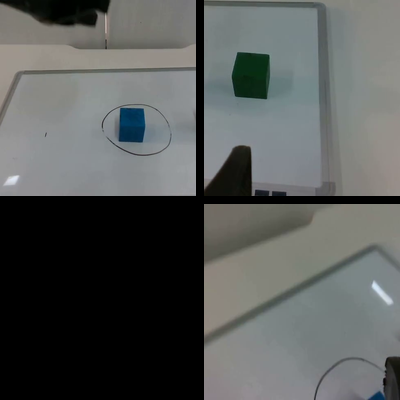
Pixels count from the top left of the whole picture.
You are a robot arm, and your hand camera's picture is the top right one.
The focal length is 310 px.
Prompt: Estimate the green cube at pixel [250, 75]'s real width, not how big it looks in the image.
a: 2.1 inches b: 4.5 inches
Response: a

